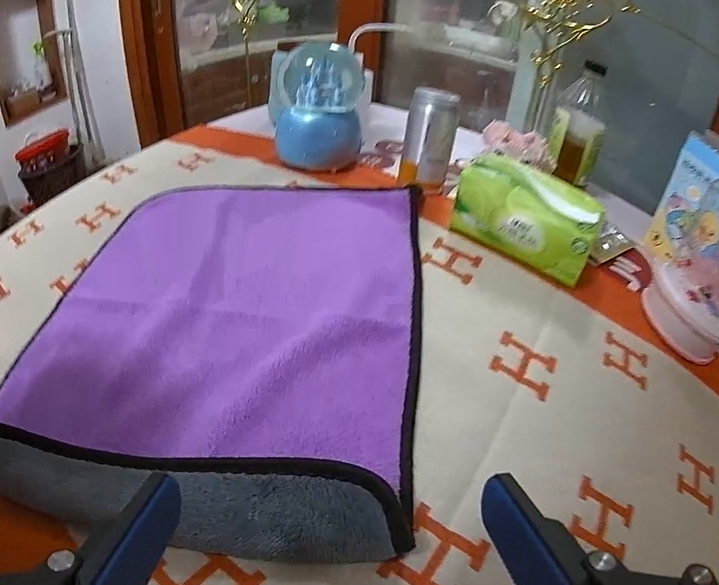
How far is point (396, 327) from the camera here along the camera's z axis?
0.267 metres

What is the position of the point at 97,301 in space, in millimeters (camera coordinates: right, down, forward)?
(-205, -1, 267)

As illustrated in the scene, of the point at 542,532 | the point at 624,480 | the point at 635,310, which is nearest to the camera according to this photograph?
the point at 542,532

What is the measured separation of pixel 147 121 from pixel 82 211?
94.2cm

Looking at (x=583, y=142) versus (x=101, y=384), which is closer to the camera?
(x=101, y=384)

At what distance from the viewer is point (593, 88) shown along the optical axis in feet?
1.334

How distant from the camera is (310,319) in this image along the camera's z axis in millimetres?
265

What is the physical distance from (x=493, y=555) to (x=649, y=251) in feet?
1.513

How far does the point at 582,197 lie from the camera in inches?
13.43

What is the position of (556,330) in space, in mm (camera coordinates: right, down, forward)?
(158, 24, 292)

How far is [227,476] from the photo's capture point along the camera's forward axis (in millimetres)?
167

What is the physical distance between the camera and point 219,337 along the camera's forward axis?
0.814 feet

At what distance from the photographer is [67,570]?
5.0cm

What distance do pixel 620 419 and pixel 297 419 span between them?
226 millimetres

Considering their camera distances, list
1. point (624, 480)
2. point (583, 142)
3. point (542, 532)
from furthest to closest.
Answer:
1. point (583, 142)
2. point (624, 480)
3. point (542, 532)

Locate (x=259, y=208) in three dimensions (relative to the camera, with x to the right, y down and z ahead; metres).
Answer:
(-0.094, -0.083, 0.372)

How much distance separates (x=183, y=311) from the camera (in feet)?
0.865

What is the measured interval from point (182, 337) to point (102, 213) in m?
0.248

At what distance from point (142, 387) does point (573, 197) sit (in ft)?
1.267

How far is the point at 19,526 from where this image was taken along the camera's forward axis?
13.5 cm

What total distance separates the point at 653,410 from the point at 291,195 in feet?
1.245

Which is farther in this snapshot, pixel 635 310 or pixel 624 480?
pixel 635 310

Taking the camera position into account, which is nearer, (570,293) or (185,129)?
(570,293)
